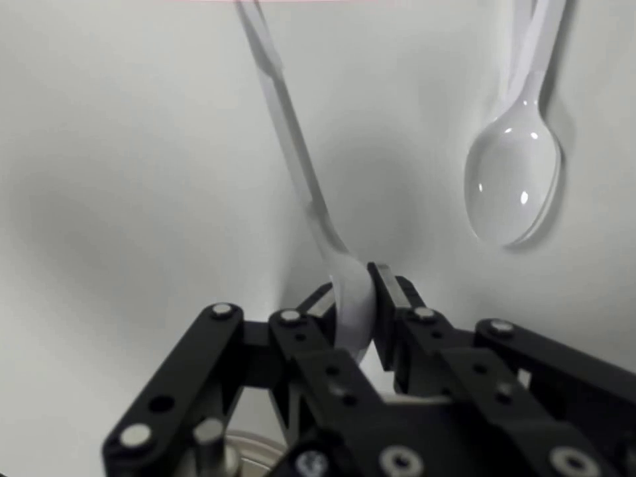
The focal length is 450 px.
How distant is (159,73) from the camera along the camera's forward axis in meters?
0.225

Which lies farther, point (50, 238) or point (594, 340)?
point (50, 238)

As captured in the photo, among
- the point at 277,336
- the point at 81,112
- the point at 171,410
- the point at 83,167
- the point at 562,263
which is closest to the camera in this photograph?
the point at 171,410

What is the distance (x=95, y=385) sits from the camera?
0.429 metres

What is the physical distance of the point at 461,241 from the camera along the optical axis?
235 millimetres

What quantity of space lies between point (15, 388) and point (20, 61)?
0.409 meters

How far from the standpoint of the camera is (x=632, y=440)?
0.329 feet

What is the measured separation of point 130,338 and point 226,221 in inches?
6.66

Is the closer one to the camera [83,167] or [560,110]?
[560,110]

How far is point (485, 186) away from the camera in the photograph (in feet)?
0.638

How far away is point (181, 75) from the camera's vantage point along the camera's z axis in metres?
0.223

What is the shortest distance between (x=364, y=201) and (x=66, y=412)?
1.463 feet

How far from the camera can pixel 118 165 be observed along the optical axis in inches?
10.51

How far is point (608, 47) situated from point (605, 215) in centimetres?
7.1

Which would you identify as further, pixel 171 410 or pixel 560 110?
pixel 560 110

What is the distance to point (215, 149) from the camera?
9.53 inches

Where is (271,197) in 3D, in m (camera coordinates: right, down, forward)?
(-0.026, -0.023, 0.250)

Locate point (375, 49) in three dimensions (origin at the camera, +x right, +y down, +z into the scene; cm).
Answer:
(2.4, -8.0, 19.5)

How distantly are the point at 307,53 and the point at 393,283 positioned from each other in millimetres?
112

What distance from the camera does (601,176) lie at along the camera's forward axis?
0.661 ft

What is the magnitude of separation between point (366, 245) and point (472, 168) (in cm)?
7.6

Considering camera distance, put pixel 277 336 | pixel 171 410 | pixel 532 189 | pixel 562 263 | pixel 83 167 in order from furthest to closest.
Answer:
pixel 83 167
pixel 562 263
pixel 532 189
pixel 277 336
pixel 171 410

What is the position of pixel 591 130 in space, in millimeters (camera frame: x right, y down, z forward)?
(108, -43, 193)
